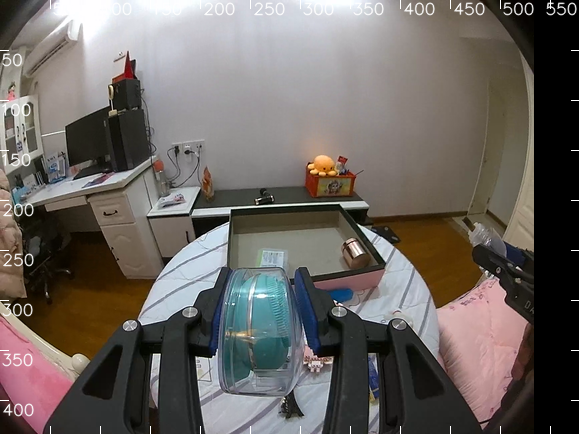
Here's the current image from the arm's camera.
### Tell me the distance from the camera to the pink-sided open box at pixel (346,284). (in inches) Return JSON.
{"value_in": 12.5}

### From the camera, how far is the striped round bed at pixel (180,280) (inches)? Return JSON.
{"value_in": 14.3}

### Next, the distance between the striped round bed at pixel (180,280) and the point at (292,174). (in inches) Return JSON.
{"value_in": 51.0}

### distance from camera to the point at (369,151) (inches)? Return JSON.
{"value_in": 57.2}

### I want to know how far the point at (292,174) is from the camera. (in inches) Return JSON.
{"value_in": 59.5}

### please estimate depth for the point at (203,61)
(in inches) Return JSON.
{"value_in": 40.5}

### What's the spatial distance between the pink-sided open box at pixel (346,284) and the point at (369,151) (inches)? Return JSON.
{"value_in": 59.3}

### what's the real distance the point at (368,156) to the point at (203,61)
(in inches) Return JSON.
{"value_in": 56.6}

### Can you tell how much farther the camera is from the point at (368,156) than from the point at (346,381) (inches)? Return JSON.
{"value_in": 56.3}

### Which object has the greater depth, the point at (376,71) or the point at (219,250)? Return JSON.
{"value": "point at (376,71)"}

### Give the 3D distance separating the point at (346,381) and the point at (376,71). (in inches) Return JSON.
{"value_in": 71.8}

